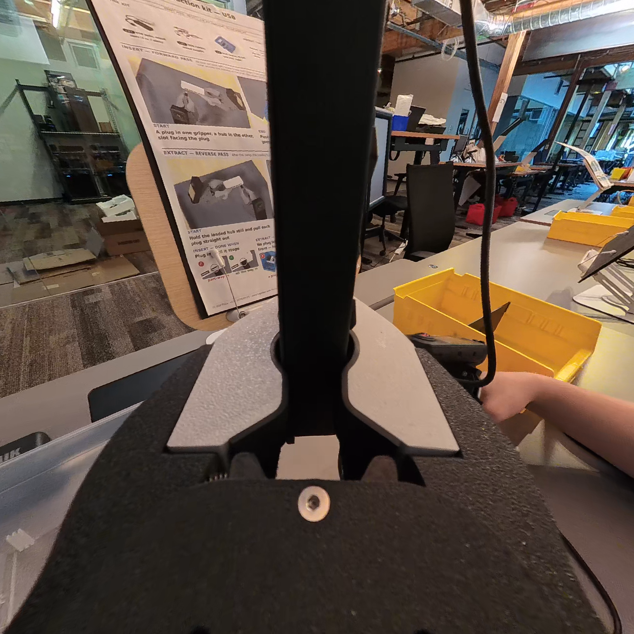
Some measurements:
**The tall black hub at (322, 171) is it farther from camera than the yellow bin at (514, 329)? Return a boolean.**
false

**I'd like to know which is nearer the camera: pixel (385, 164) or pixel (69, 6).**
pixel (385, 164)

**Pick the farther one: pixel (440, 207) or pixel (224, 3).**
pixel (224, 3)

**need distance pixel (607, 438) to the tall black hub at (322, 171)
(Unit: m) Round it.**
0.45 meters

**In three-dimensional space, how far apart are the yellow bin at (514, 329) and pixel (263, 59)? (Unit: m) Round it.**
0.66 meters

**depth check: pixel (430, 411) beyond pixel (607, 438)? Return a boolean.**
false

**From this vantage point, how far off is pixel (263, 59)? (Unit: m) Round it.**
0.41 meters

